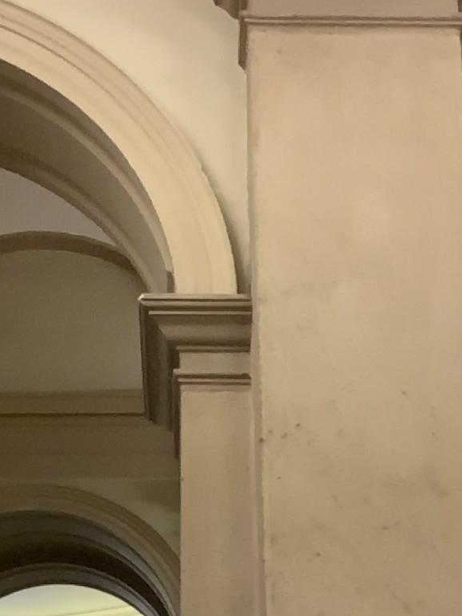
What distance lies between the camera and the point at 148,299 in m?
3.20

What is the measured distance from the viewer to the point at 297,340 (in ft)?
9.62

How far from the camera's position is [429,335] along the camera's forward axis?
293cm

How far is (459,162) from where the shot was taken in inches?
125

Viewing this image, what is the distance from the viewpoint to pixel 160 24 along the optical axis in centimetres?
358

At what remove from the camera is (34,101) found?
3.57 m

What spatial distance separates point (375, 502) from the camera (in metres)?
2.75

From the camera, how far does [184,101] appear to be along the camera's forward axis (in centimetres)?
344

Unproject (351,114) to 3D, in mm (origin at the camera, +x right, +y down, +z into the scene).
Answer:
(305, -486, 3229)

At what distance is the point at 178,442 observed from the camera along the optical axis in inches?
120

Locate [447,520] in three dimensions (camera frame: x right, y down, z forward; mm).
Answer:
(476, 466, 2735)
